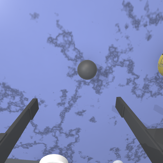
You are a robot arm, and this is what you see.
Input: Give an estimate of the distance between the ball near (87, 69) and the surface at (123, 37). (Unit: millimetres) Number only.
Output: 104
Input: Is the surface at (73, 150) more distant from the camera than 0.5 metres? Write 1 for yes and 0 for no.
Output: 0
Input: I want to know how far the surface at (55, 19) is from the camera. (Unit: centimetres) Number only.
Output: 19.8
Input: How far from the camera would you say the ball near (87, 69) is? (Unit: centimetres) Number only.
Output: 19.4
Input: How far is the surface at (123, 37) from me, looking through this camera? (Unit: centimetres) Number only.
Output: 21.6
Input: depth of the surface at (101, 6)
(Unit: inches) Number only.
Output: 7.7
